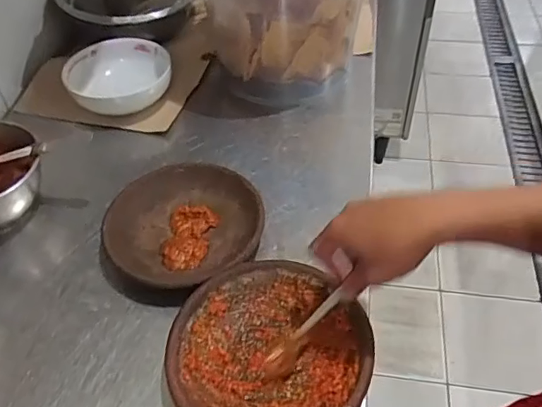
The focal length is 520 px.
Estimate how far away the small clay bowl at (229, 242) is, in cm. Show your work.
Opposite edges: (102, 223), (264, 223)
Actual size ≈ 20.6 cm
Apparent size = 264 - 102 = 162 px
Distance = focal length × actual size / apparent size = 520 × 20.6 / 162 = 66.1 cm
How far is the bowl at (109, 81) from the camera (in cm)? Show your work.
Opposite edges: (61, 76), (171, 76)
Actual size ≈ 18.2 cm
Apparent size = 171 - 61 = 110 px
Distance = focal length × actual size / apparent size = 520 × 18.2 / 110 = 86.0 cm
